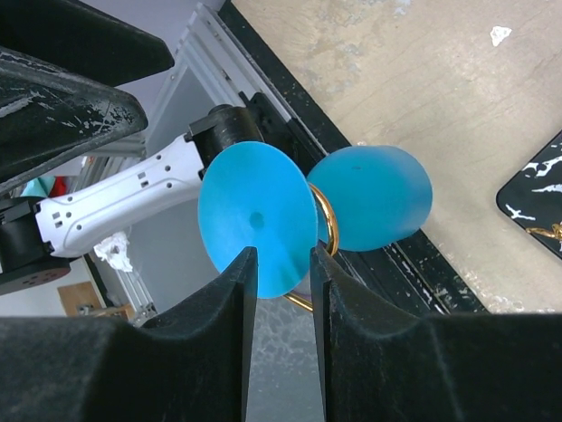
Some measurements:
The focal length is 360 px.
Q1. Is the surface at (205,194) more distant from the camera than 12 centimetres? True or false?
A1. True

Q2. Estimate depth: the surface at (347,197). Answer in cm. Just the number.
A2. 22.0

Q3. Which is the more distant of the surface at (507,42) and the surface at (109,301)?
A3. surface at (109,301)

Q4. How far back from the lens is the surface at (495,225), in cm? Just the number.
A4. 35.0

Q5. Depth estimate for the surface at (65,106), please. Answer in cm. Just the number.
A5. 12.1

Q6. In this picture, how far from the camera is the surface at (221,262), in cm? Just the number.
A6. 18.5

